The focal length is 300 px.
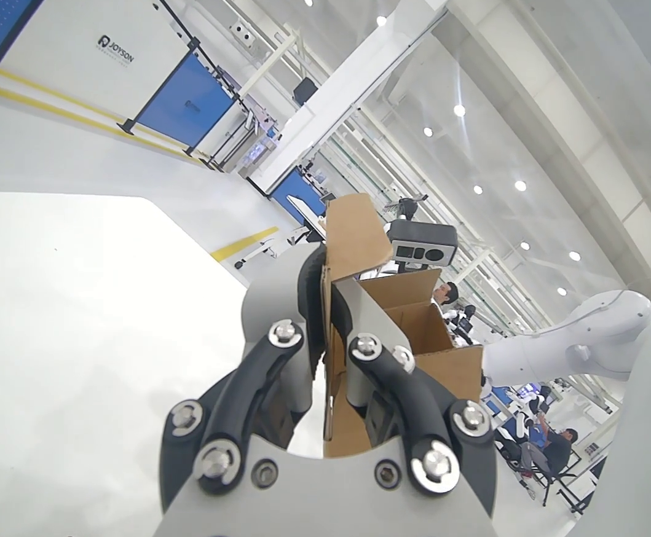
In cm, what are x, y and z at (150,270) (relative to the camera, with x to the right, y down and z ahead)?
(-29.1, 0.3, 48.2)

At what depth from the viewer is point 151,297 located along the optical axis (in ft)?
1.432

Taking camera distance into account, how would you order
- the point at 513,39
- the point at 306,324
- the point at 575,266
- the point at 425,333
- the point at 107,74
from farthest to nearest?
the point at 575,266
the point at 513,39
the point at 107,74
the point at 425,333
the point at 306,324

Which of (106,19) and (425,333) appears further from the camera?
(106,19)

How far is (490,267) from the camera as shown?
586.0 cm

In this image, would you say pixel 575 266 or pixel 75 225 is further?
pixel 575 266

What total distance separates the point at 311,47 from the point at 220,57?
1.553m

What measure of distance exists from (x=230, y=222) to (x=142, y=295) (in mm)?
3067

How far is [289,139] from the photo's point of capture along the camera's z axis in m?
4.575

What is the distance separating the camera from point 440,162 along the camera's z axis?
565.0 cm

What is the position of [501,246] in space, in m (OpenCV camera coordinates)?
(3.558, -0.441, 5.856)

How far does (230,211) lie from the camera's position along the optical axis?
12.022 feet

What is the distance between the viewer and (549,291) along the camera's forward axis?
18.809 ft

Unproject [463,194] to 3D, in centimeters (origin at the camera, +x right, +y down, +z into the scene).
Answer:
(272.7, -146.9, 576.9)

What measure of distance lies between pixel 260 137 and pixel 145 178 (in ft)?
9.284

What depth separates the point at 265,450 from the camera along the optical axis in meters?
0.062

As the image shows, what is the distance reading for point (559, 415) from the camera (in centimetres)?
494.7

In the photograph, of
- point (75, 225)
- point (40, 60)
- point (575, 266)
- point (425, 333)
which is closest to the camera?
point (425, 333)

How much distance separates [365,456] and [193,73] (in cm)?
383.9

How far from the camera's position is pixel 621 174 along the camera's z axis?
3.757 m

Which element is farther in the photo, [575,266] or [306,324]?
[575,266]

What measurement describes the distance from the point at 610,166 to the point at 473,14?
8.986 feet

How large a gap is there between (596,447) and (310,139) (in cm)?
684.2
